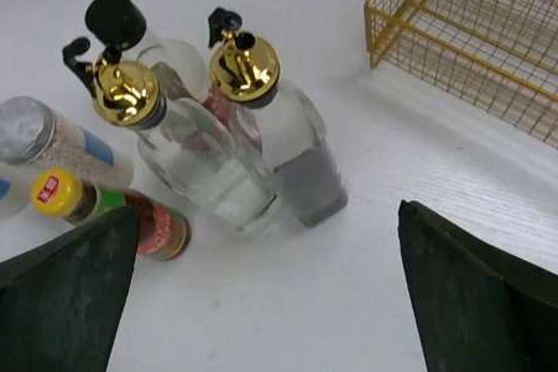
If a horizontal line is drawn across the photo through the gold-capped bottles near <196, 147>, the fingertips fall below it.
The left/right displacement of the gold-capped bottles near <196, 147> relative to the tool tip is 5.1 cm to the left.
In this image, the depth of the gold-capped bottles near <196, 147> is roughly 31.6 cm.
